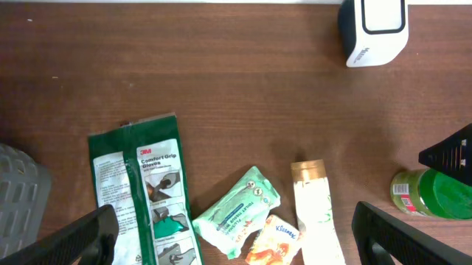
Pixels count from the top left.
**Question:** If this image were shown on a transparent display and viewed from its front, is the orange packet seen at x=276, y=246 to the right or left of the green lid seen at x=446, y=194?
(A) right (B) left
**Answer:** B

**Question:** Would a sideways shift to the camera's right take the gripper away from or toward the green lid seen at x=446, y=194?
(A) away from (B) toward
**Answer:** B

